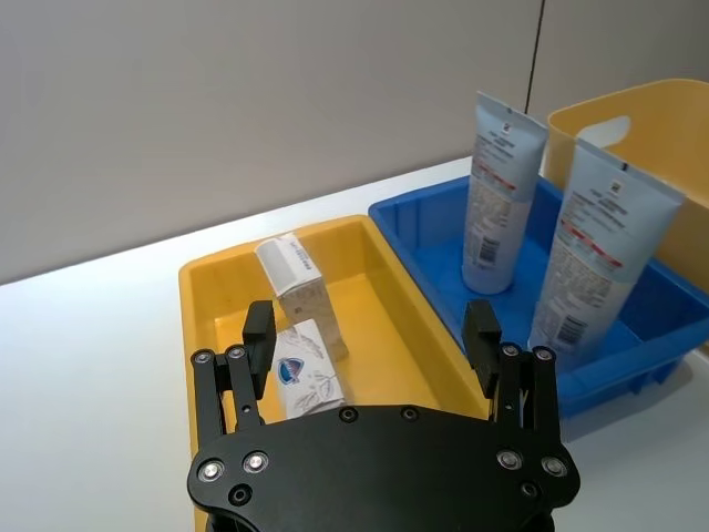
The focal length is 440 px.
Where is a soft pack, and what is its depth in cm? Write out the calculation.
Location: (306, 366)
Opposite edges: (276, 375), (329, 361)
Span in pixels = √((329 - 276)² + (375 - 361)²) = 55 px
Physical span ≈ 3.2 cm
Distance from the camera = focal length · physical span / span in pixels = 440 · 3.2 / 55 = 25.6 cm
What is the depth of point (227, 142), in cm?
48.2
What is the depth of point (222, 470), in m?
0.106
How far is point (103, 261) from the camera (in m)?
0.491
